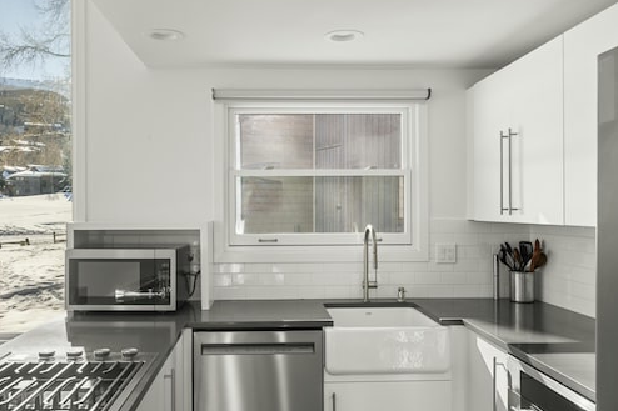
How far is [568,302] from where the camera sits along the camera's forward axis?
9.37 ft

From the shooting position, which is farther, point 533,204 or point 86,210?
point 86,210

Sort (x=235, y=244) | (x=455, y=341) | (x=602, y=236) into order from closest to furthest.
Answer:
(x=602, y=236), (x=455, y=341), (x=235, y=244)

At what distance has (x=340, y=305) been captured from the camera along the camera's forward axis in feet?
9.99

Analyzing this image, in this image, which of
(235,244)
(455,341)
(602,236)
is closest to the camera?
(602,236)

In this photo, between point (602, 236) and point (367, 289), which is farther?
point (367, 289)

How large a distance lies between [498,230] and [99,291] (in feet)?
7.21

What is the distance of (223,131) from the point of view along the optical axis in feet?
10.4

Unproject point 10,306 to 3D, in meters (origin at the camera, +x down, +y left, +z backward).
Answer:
(0.59, 1.73, -3.17)

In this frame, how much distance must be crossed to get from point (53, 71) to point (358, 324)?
222cm

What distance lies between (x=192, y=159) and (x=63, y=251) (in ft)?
3.13

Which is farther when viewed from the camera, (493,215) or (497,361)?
(493,215)

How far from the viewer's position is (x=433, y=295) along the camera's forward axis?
3262 mm

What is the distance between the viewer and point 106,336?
88.1 inches

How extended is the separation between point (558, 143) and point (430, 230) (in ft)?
3.67

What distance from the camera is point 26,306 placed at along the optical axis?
3.18m

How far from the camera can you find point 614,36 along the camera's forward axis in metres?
1.92

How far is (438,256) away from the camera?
128 inches

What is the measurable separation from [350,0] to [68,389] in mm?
1634

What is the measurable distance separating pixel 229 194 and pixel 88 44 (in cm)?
115

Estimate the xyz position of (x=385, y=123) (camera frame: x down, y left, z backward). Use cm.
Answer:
(-49, -45, -338)

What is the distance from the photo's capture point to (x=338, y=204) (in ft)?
10.9

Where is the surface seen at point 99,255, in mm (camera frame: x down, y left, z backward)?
(245, 1027, -2707)
